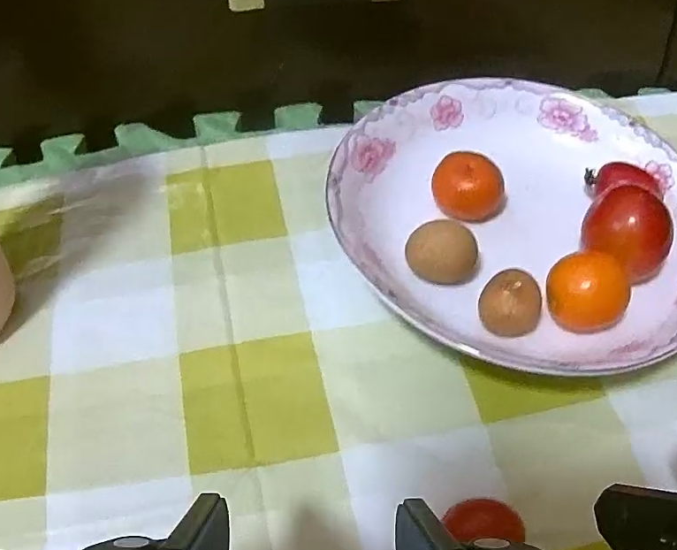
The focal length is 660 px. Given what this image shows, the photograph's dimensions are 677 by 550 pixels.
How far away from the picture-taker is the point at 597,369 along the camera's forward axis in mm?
220

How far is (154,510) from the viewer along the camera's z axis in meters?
0.217

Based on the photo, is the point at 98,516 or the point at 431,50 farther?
the point at 431,50

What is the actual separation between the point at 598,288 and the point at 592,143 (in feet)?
0.379

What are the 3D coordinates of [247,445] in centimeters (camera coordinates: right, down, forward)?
(-3.3, 6.2, 23.6)

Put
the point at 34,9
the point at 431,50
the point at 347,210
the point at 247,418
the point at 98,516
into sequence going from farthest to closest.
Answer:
the point at 431,50
the point at 34,9
the point at 347,210
the point at 247,418
the point at 98,516

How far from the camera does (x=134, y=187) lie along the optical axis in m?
0.331

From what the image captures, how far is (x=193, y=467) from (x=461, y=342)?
0.351ft

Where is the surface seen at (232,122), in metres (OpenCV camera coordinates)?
(-0.059, -0.087, 0.366)

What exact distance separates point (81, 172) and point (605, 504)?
0.995 ft

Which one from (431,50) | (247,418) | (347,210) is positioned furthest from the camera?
(431,50)

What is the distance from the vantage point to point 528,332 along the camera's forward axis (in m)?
0.255

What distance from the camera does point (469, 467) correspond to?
0.758 feet

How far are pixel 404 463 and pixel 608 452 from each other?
0.081 meters

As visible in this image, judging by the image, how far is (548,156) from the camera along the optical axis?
333 millimetres

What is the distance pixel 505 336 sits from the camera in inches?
10.04

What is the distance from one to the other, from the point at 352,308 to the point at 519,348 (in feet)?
0.237

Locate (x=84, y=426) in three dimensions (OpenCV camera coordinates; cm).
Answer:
(-9.9, 5.7, 23.9)

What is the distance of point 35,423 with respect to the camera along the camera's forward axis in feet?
0.783

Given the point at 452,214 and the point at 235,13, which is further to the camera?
the point at 235,13

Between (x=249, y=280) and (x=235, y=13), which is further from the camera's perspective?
(x=235, y=13)

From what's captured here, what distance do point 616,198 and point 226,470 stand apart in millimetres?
193

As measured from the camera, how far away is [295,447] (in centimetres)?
23.6
